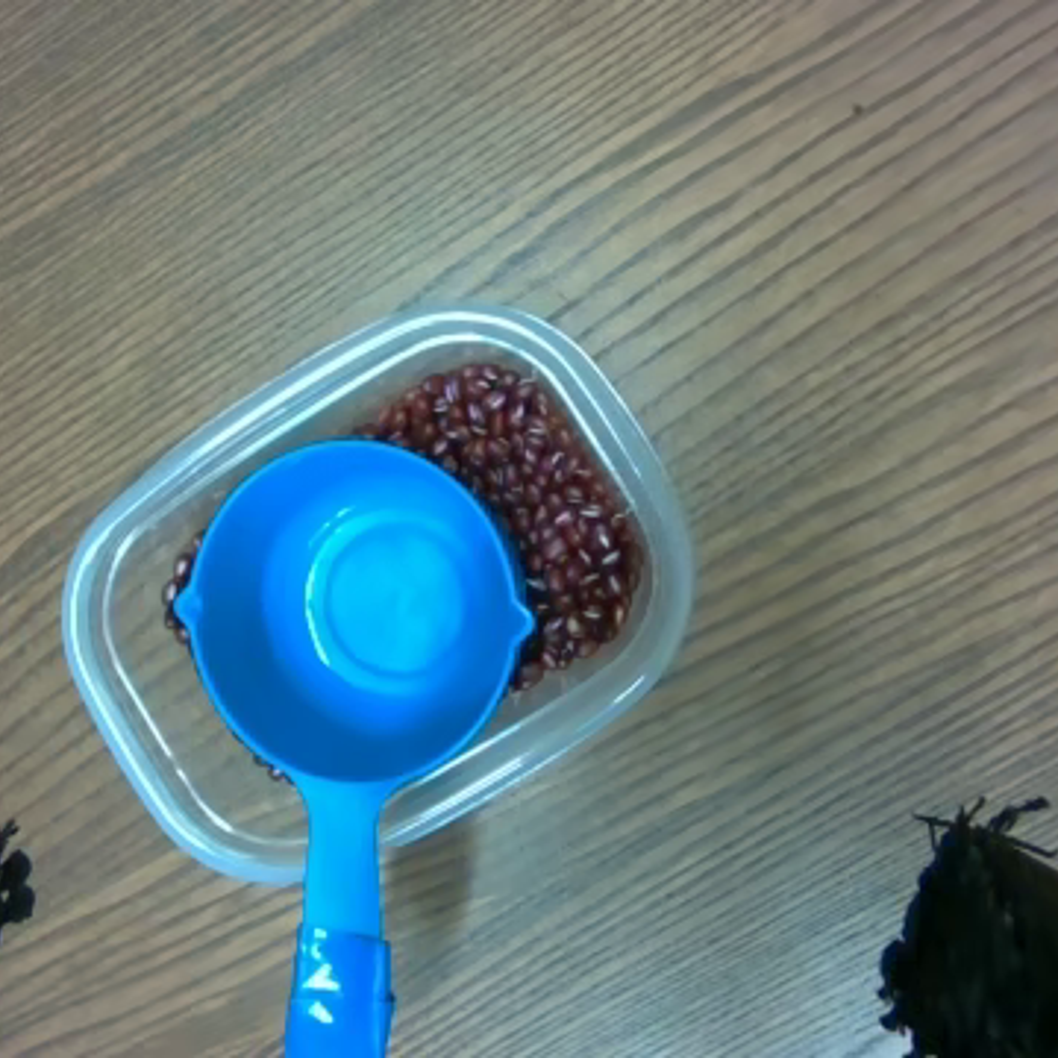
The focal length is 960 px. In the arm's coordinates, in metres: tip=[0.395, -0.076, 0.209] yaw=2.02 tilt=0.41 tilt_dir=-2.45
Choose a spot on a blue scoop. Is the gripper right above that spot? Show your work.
Blue scoop: pixel (351, 612)
Where the gripper would land: (528, 649)
Error right in the image ~ -0.051 m
Error up in the image ~ 0.004 m
Image right, in the arm's axes = (cos(yaw), sin(yaw)) = (cos(2.02), sin(2.02)) = (-0.434, 0.901)
Image up, in the arm's axes = (-sin(yaw), cos(yaw)) = (-0.901, -0.434)
Move = error right * image right + error up * image up = -0.051 * (-0.434, 0.901) + 0.004 * (-0.901, -0.434) = (0.019, -0.048) m
Target = tip + move = (0.395, -0.076) + (0.019, -0.048) = (0.414, -0.124) m
Distance to move = sqrt(0.019**2 + (-0.048)**2) = 0.052 m
Lined up (within 0.02 m)? 0.052 >= 0.02, so no
